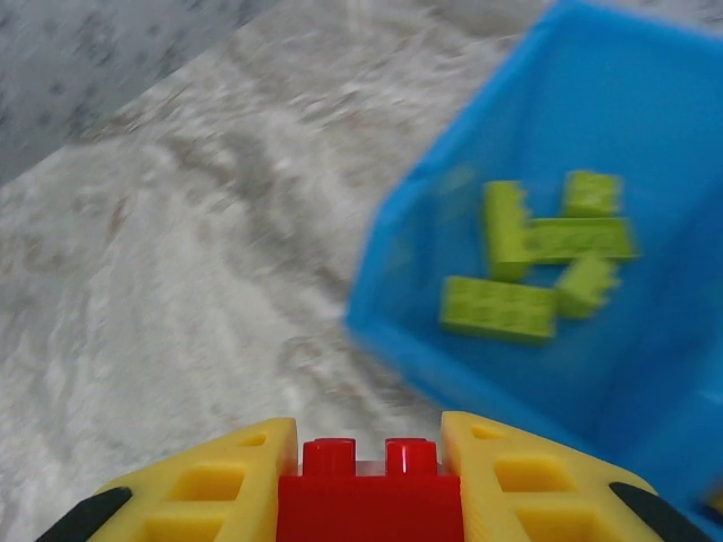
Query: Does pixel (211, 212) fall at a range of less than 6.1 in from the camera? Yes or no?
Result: no
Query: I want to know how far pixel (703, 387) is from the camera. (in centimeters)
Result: about 15.3 cm
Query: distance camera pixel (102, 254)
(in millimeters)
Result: about 335 mm
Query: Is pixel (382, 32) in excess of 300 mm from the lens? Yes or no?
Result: yes
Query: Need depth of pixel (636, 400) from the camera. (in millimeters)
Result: about 207 mm
